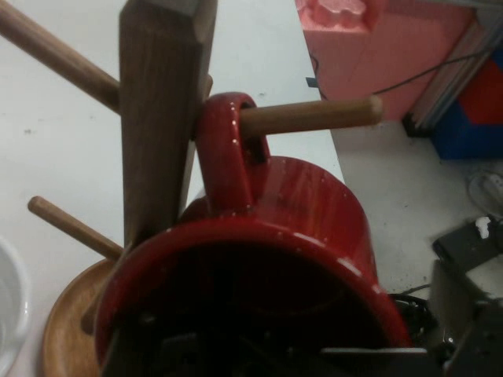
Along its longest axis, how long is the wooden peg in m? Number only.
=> 0.043
